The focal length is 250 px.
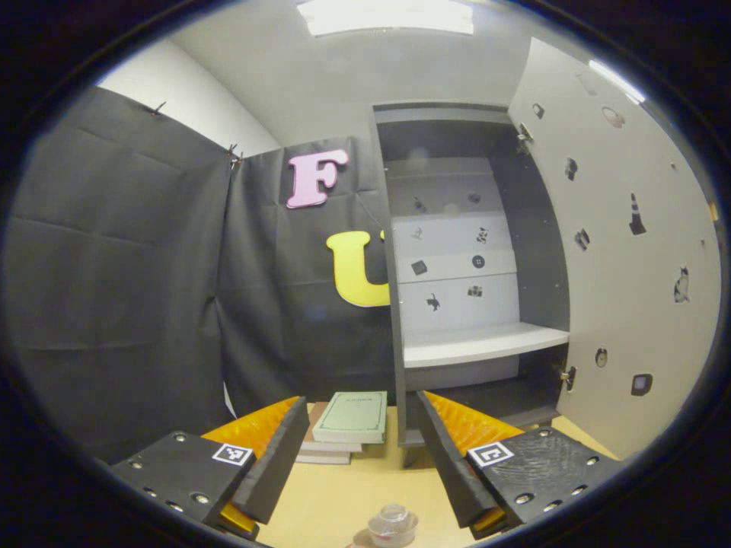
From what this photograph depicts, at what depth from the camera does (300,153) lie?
1.118m

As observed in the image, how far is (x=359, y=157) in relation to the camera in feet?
3.482

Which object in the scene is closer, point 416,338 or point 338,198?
point 416,338

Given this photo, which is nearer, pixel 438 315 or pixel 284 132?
pixel 438 315

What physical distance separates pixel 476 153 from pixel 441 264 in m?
0.455

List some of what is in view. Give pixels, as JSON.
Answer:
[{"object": "table", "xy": [333, 502]}]

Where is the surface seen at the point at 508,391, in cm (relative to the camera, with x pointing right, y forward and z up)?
(38.5, 49.8, -35.6)

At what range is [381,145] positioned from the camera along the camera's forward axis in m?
0.622

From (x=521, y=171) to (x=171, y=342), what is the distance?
128.5 centimetres

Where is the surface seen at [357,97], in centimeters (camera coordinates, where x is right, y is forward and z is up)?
(-6.8, 180.3, 199.5)

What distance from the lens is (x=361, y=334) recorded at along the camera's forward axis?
86.8 centimetres

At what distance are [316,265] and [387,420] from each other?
2.310 feet

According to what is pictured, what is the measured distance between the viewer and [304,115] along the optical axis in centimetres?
204.5

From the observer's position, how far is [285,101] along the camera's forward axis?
5.812ft

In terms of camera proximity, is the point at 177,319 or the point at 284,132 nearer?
the point at 177,319

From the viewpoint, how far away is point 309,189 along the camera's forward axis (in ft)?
3.440

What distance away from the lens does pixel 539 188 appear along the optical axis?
424 millimetres

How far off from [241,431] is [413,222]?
2.360 feet
